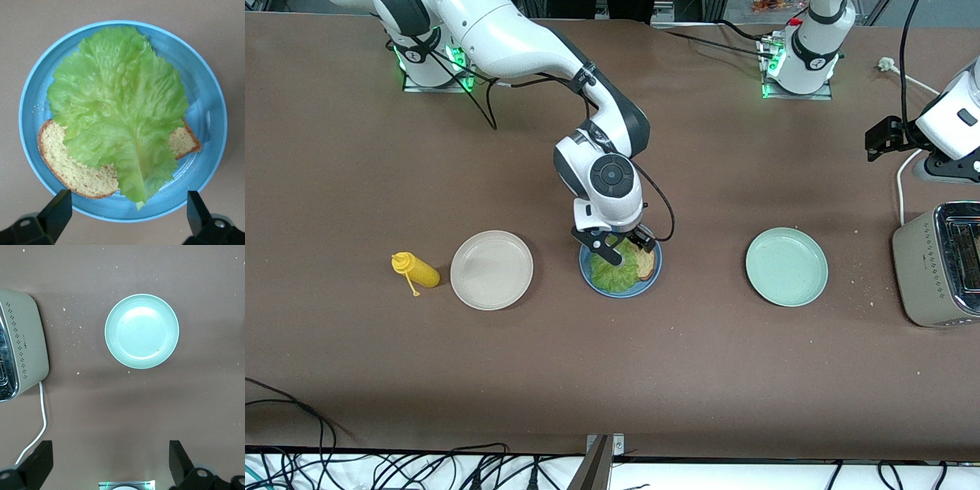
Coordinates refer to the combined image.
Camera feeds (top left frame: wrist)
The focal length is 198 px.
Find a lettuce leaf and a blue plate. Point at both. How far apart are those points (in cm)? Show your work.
Lettuce leaf: pixel (120, 112), depth: about 16.5 cm
Blue plate: pixel (204, 110), depth: about 19.1 cm
Offset across the image: about 7.8 cm
Depth offset = 19.1 - 16.5 = 2.6 cm
Straight-line distance = sqrt(offset across the image^2 + depth offset^2) = sqrt(7.8^2 + 2.6^2) = 8.2 cm
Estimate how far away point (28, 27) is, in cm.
19.3
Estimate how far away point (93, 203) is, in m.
0.210
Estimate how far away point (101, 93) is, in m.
0.164
